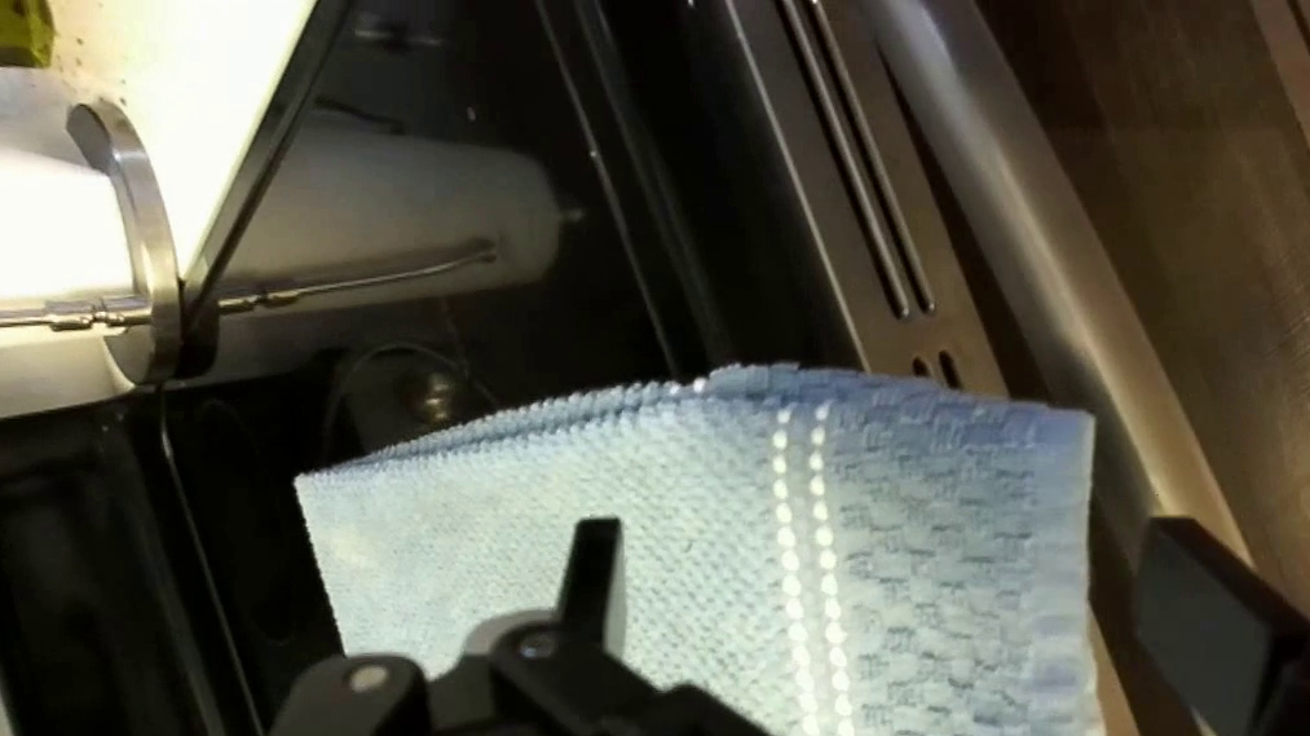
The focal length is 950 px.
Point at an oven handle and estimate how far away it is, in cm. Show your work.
Pixel: (1079, 298)
Edge pixels: (1008, 303), (1106, 256)
Size in the image = sqrt((1106 - 1008)^2 + (303 - 256)^2) = 109 px
Physical size ≈ 2.8 cm
Distance = focal length * physical size / size in the image = 950 * 2.8 / 109 = 24.4 cm
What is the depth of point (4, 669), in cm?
55.0
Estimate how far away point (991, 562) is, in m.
0.194
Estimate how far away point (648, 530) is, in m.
0.248
